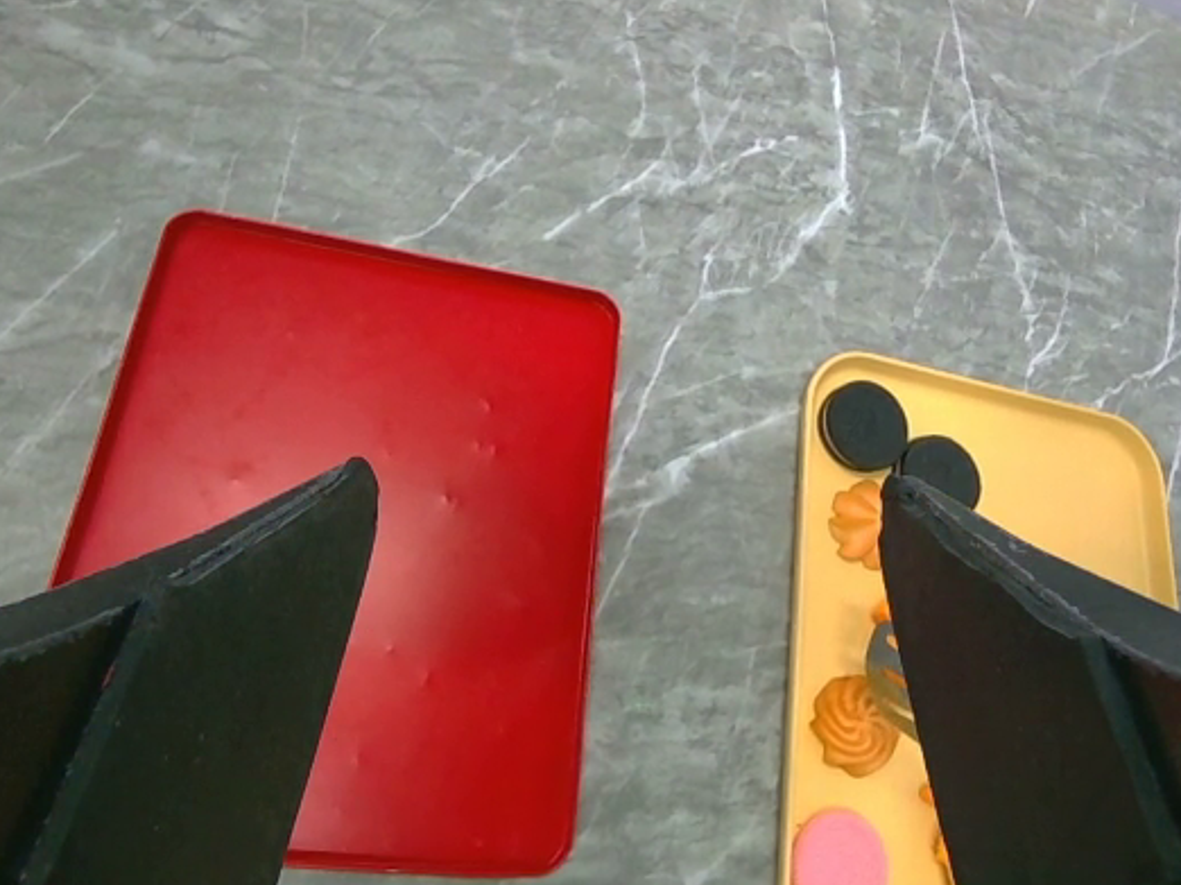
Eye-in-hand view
1. If a hand at the photo's centre retreats from the orange flower cookie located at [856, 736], does it go right or left?
A. left
B. right
A. left
2. Compared with the spot now at the image centre, does the orange flower cookie slip out of the picture earlier or later when the camera turns left?
A. later
B. earlier
B. earlier
